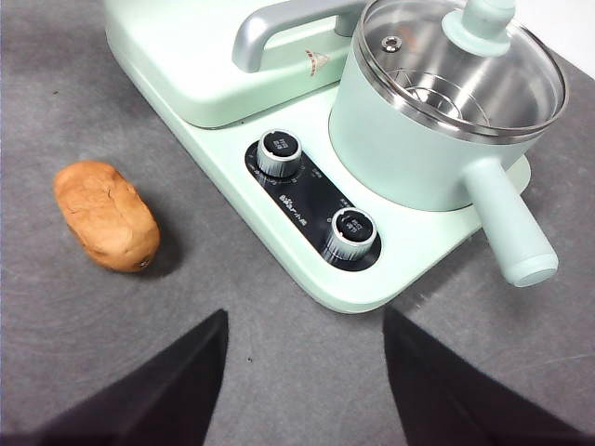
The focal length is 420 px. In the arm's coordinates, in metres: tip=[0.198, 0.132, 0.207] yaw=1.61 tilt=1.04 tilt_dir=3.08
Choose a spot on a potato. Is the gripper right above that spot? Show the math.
Potato: pixel (108, 217)
Spot straight below the gripper: below the image
Error right in the image: about -0.115 m
Error up in the image: about 0.128 m
Image right, in the arm's axes = (cos(yaw), sin(yaw)) = (cos(1.61), sin(1.61)) = (-0.039, 0.999)
Image up, in the arm's axes = (-sin(yaw), cos(yaw)) = (-0.999, -0.039)
Move = error right * image right + error up * image up = -0.115 * (-0.039, 0.999) + 0.128 * (-0.999, -0.039) = (-0.123, -0.120) m
Goal = tip + move = (0.198, 0.132) + (-0.123, -0.120) = (0.075, 0.012) m
Distance to move = sqrt((-0.123)^2 + (-0.120)^2) = 0.172 m
Lined up (within 0.02 m)? 0.172 >= 0.02, so no
